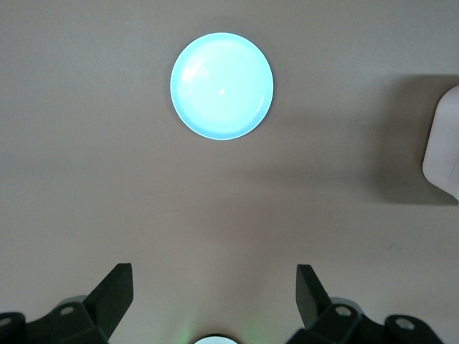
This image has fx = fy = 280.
**How far are the fingers' ends from the light blue plate @ x=222, y=85 in centimetres?**
41.2

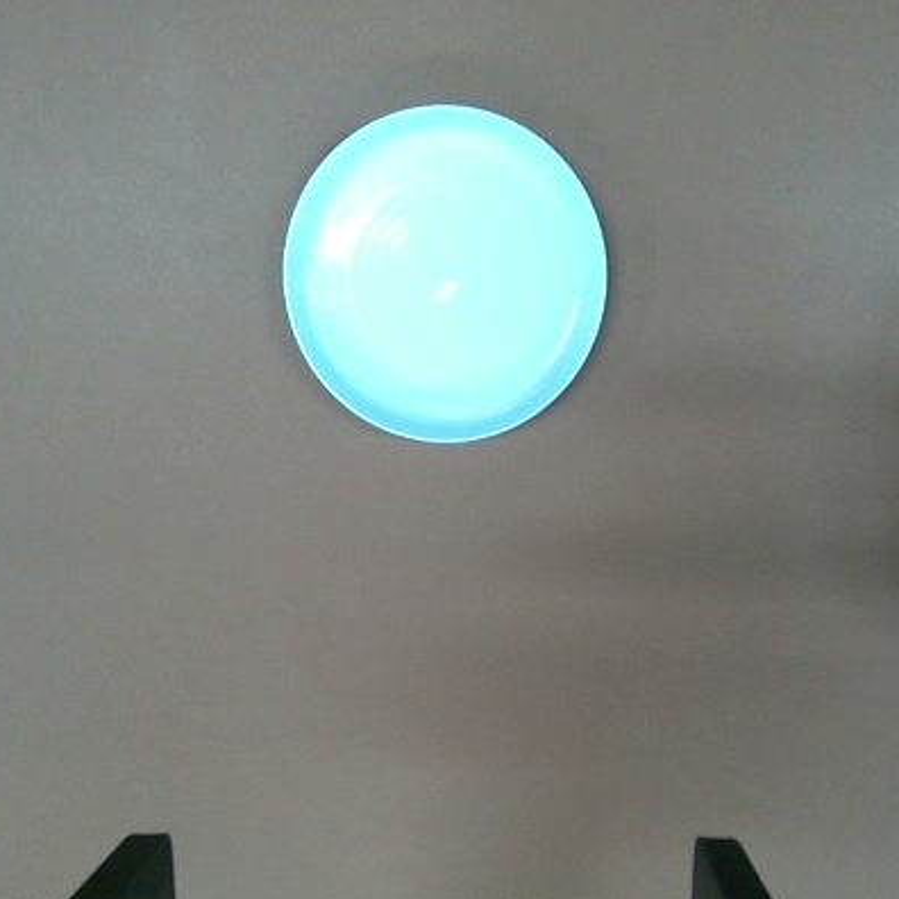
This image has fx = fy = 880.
**How far are the fingers' ends from the light blue plate @ x=443, y=248 in centimetres?**
41.9

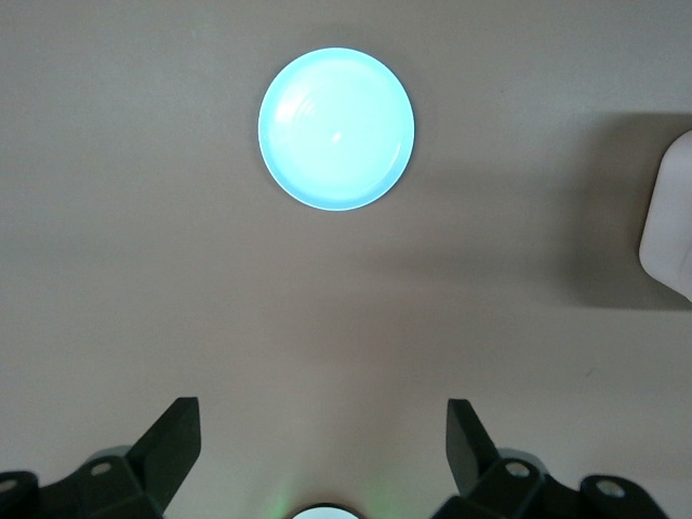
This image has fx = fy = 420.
**How far are the fingers' ends from the light blue plate @ x=335, y=112 in centimetres?**
41.5

